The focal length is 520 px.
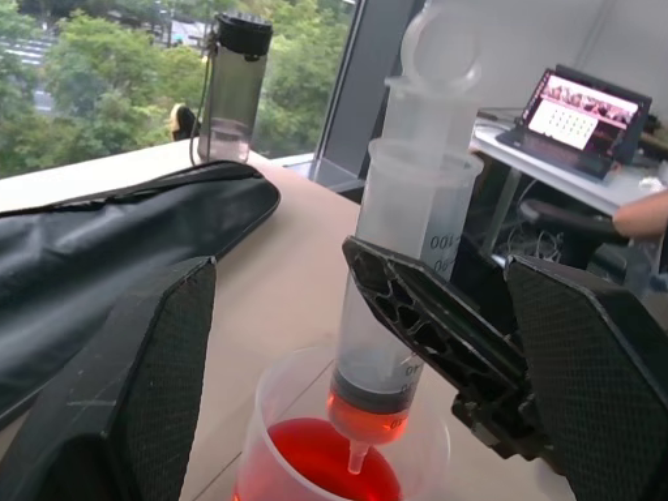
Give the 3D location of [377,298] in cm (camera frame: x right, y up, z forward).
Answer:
(1.5, -1.6, 16.9)

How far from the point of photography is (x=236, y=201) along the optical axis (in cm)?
50.4

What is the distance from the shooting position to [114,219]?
1.334 ft

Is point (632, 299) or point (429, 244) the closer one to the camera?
point (632, 299)

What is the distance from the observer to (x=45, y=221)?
0.385 meters

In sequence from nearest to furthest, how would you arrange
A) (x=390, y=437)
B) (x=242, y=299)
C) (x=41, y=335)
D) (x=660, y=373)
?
(x=660, y=373) < (x=390, y=437) < (x=41, y=335) < (x=242, y=299)

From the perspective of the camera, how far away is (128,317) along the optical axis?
71mm

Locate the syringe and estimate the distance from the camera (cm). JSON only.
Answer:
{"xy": [409, 235], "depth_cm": 17.0}

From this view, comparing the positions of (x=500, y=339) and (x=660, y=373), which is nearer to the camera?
(x=660, y=373)

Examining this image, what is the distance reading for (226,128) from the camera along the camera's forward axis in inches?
23.71

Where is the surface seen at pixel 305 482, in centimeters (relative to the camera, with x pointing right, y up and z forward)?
(-1.1, -9.0, 19.8)

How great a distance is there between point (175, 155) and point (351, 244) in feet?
1.626

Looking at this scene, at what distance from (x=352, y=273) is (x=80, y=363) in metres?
0.119

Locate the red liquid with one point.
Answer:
(315, 448)

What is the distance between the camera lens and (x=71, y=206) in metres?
0.412

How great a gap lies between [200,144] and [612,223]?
3.137 feet

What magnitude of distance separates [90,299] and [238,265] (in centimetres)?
13.8

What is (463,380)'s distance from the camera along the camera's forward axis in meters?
0.152

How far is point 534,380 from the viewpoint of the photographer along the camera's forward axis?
96mm
